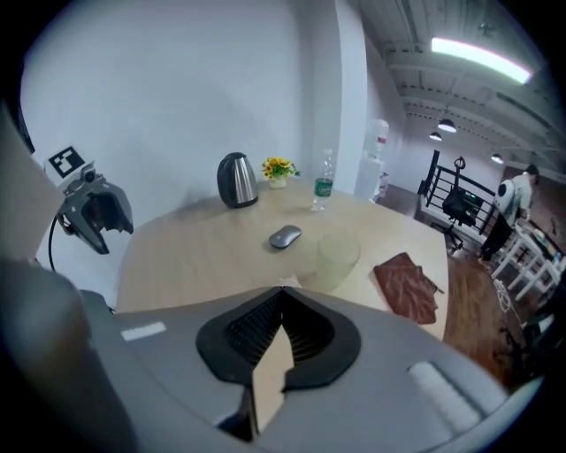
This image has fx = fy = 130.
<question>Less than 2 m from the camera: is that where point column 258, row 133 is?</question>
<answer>Yes</answer>
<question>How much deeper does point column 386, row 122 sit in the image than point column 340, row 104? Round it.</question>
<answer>About 0.34 m</answer>
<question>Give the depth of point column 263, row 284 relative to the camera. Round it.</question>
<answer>About 0.27 m</answer>
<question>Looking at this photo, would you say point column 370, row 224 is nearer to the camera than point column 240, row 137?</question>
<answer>Yes</answer>
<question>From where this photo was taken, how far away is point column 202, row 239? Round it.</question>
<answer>About 0.40 m</answer>
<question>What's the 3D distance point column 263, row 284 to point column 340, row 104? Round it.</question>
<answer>About 1.16 m</answer>
